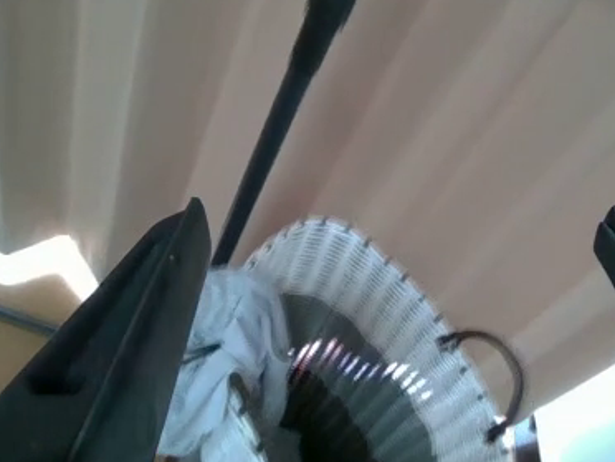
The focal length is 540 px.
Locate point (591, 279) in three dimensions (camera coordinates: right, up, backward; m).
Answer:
(0.460, -0.078, -0.826)

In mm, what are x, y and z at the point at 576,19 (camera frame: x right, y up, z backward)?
(281, 222, -541)

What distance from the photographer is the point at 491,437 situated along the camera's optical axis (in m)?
0.585

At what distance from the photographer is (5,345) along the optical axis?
86.7 centimetres

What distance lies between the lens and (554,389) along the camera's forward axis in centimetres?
99.8

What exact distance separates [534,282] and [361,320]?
308mm

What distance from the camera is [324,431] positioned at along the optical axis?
35.14 inches

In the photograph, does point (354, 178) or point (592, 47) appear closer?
point (592, 47)

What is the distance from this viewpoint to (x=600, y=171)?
2.228 ft

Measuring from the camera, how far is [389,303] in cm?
73.0

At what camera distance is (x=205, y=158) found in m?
0.773

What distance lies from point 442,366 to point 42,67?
606 millimetres

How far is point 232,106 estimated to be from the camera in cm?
70.0

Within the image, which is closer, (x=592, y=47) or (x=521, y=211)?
(x=592, y=47)

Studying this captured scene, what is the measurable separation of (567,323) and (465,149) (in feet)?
1.378

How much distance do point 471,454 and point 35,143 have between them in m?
0.697

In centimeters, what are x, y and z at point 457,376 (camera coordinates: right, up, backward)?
(18.4, -17.9, -64.0)

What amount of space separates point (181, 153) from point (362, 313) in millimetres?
340

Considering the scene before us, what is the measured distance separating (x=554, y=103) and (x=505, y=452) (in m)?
0.411

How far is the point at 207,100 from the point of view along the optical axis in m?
0.699
